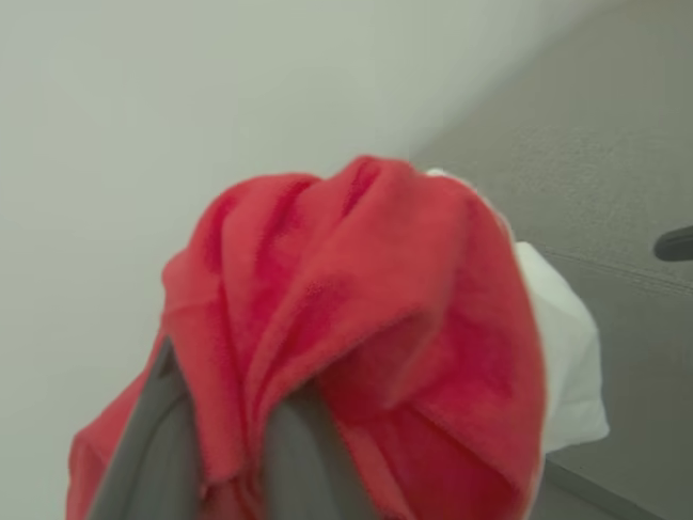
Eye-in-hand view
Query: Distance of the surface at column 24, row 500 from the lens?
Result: 0.451 m
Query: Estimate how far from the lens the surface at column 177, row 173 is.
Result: 0.480 m
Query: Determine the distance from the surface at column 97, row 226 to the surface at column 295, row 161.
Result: 0.244 m
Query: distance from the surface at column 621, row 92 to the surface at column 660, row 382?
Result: 0.326 m
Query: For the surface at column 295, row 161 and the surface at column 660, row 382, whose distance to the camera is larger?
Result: the surface at column 295, row 161
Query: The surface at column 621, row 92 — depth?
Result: 0.594 m
